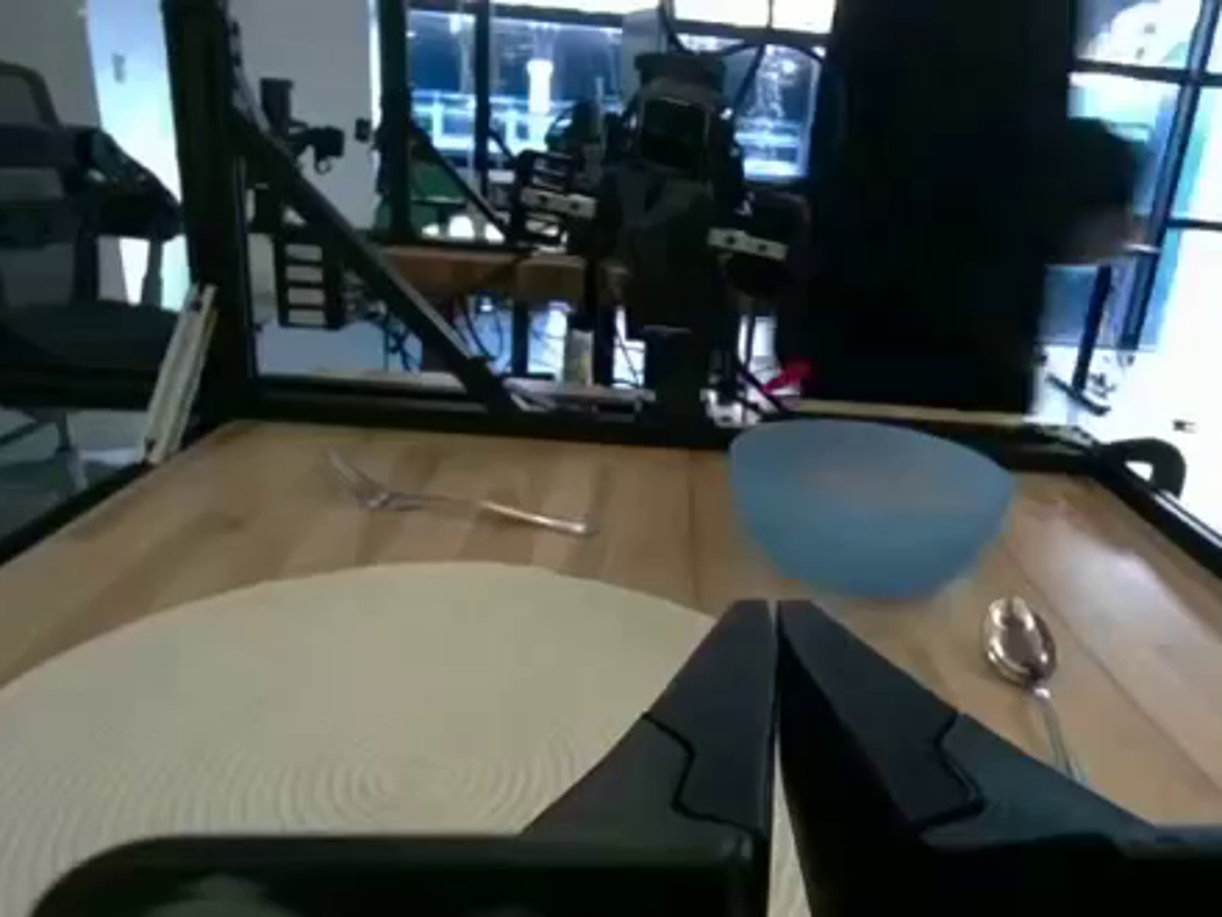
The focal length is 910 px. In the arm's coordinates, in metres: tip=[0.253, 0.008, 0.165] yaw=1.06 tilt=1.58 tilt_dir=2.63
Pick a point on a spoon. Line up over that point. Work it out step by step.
Spoon: at (1017, 634)
Going straight down, the gripper lands: below the picture
Gap right in the picture ≈ 0.159 m
Gap up in the picture ≈ 0.317 m
Picture right, in the arm's axes = (cos(yaw), sin(yaw)) = (cos(1.06), sin(1.06)) = (0.489, 0.872)
Picture up, in the arm's axes = (-sin(yaw), cos(yaw)) = (-0.872, 0.489)
Move = gap right × picture right + gap up × picture up = 0.159 × (0.489, 0.872) + 0.317 × (-0.872, 0.489) = (-0.199, 0.294) m
New position = tip + move = (0.253, 0.008) + (-0.199, 0.294) = (0.054, 0.302) m
Length of the move = √((-0.199)² + 0.294²) = 0.355 m
Already lined up (within 0.02 m)? 0.355 ≥ 0.02, so no
